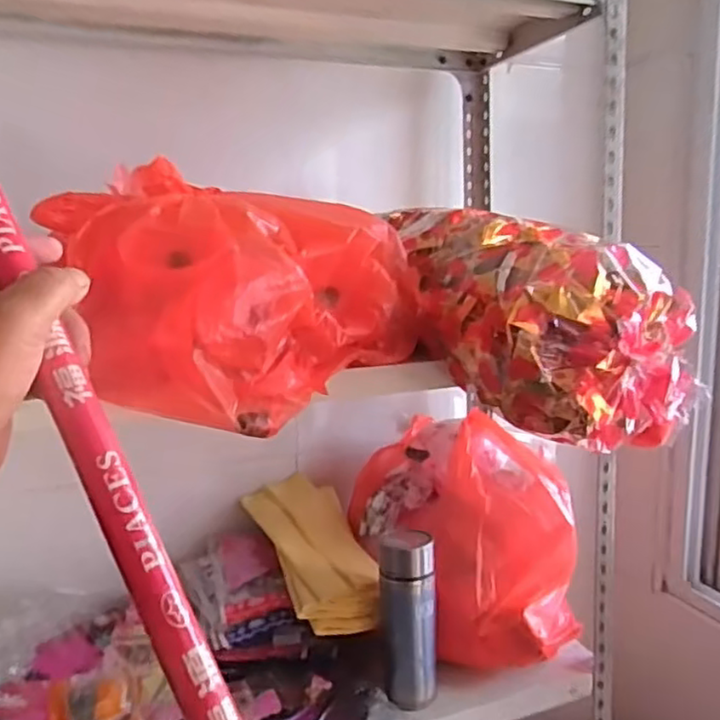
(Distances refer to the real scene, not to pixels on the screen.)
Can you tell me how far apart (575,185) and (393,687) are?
44.31 inches

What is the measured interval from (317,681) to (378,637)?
87mm

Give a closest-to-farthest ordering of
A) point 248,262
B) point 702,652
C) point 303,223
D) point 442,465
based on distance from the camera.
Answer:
point 248,262
point 303,223
point 442,465
point 702,652

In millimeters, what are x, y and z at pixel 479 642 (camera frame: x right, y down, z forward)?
(142, 336, 791)

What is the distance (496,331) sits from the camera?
1.986 feet

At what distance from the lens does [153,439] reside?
40.89 inches

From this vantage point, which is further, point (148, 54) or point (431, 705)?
point (148, 54)

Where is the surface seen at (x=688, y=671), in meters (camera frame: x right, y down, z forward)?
(0.608, 0.576, 1.231)

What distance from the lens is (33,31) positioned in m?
0.866

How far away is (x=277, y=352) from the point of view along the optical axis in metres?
0.602

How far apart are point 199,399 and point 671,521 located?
97.5 centimetres

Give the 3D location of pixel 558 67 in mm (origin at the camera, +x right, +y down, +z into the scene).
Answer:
(467, -687, 1562)

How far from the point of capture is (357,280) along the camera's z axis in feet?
2.114

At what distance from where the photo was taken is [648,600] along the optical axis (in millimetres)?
1227

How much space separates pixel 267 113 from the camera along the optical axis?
3.333 ft

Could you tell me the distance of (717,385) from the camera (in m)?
1.152

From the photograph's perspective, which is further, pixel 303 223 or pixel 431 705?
pixel 431 705

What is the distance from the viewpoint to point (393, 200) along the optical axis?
1058mm

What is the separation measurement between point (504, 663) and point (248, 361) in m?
0.495

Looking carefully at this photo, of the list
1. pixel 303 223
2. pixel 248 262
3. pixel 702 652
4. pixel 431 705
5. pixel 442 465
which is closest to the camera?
pixel 248 262

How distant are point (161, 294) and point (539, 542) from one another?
572mm

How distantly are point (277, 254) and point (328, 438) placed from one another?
0.534 meters

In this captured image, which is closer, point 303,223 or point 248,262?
point 248,262
